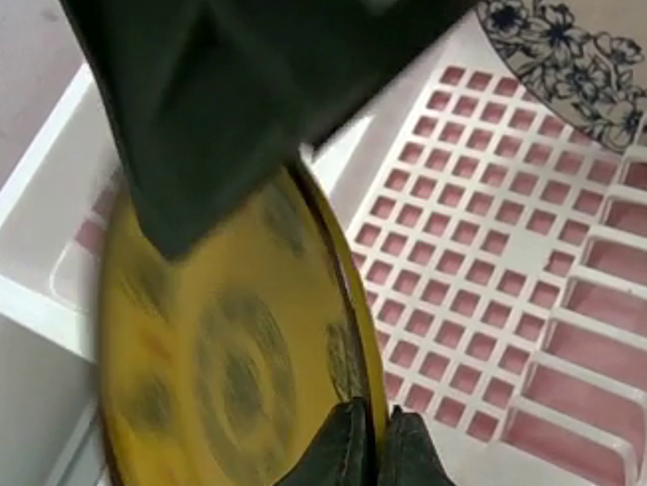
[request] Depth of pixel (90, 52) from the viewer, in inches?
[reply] 6.2 inches
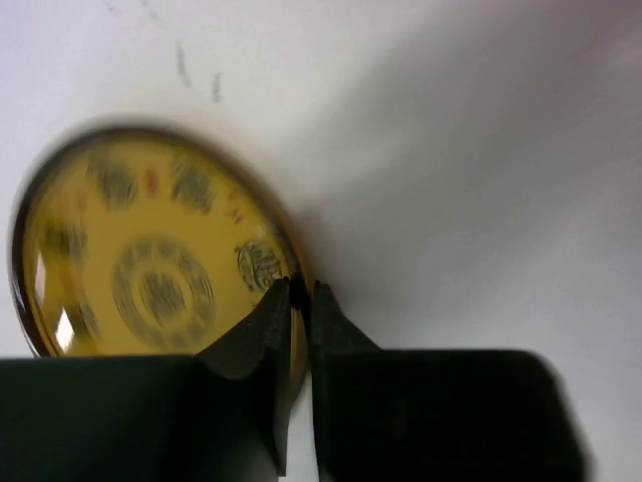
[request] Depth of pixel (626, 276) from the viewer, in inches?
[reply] 4.1 inches
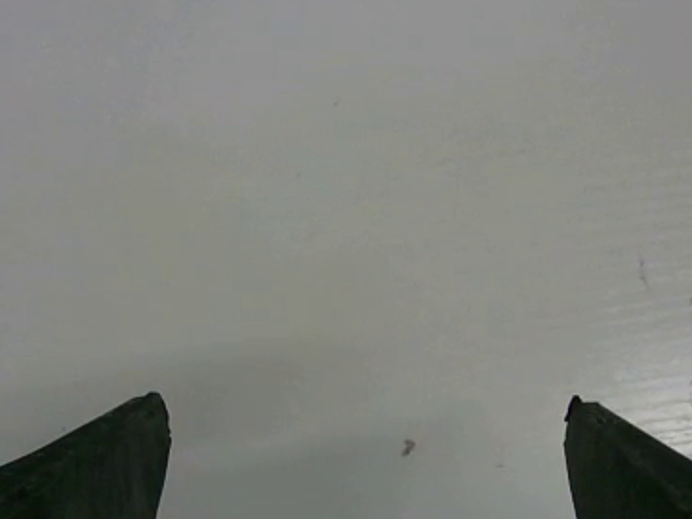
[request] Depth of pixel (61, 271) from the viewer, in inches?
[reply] 11.1 inches
